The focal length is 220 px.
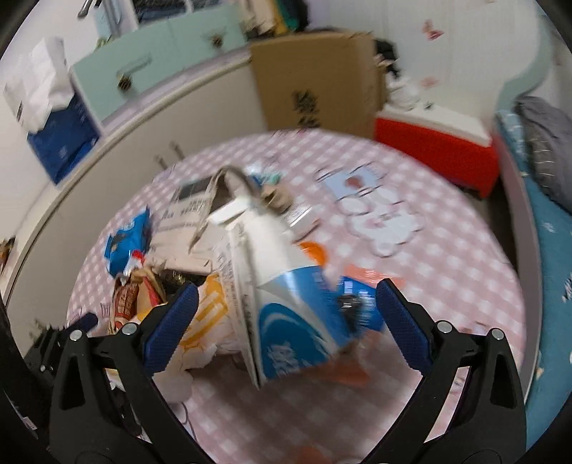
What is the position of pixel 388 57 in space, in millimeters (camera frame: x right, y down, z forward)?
(528, -858, 836)

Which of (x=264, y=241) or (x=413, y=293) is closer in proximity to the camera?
(x=264, y=241)

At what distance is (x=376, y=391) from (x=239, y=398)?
0.100 meters

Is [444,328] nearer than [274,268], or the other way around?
[444,328]

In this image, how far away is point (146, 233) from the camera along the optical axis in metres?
0.233

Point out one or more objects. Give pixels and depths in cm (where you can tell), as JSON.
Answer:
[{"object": "white carton", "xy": [286, 286], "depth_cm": 10.1}, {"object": "plastic bag", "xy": [211, 314]}]

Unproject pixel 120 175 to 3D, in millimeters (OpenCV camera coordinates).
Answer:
(-479, -129, 488)

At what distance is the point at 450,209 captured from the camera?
0.190m

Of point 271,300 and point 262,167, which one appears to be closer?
point 271,300

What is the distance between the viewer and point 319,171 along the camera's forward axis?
262 millimetres

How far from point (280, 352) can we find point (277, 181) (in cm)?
20.2

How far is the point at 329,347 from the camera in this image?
9.4 cm

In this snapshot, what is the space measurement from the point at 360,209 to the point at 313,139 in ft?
0.487

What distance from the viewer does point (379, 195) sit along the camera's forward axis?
0.221m

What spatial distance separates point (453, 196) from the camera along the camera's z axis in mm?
199

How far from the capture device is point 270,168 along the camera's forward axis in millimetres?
282

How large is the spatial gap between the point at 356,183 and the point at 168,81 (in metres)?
0.765

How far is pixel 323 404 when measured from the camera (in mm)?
111
